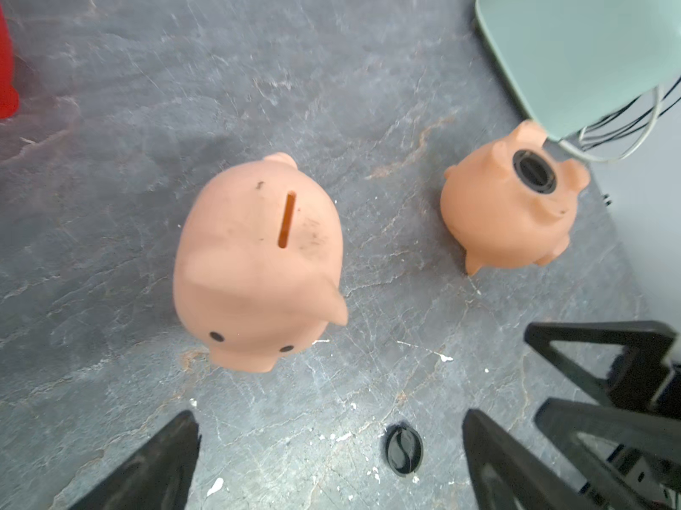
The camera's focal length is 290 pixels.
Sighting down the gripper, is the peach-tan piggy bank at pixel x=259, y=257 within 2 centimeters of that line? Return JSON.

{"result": false}

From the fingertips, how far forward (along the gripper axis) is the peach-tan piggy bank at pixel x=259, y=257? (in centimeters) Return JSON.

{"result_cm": 5.9}

